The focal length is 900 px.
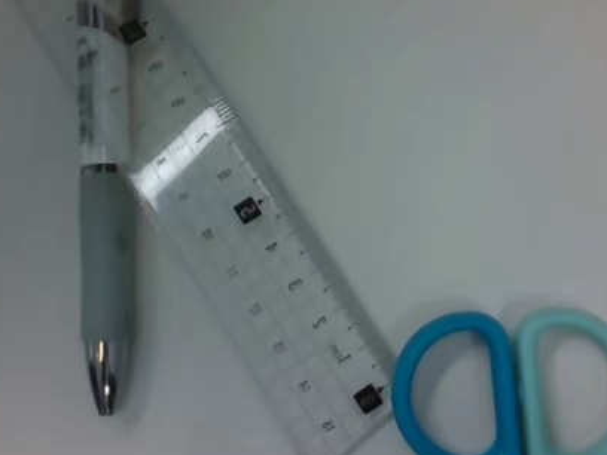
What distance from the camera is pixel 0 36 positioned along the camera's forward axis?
0.716 feet

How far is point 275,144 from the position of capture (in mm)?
210

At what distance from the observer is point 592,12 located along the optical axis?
0.685 ft

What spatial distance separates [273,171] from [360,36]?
0.127 feet

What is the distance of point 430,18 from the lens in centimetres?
21.2

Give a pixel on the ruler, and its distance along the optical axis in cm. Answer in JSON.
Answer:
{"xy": [192, 170], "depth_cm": 20.8}

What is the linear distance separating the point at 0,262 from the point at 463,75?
0.380ft

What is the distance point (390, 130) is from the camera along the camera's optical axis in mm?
208

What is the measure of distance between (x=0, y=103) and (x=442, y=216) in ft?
0.355

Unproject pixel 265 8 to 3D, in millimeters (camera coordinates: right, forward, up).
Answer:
(-9, 215, 53)

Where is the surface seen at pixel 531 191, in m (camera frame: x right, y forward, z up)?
(0.051, 0.204, 0.008)

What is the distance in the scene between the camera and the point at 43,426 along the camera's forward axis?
20.4cm

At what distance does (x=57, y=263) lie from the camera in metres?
0.209

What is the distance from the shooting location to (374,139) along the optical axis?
0.208 meters

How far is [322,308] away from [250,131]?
0.045 meters
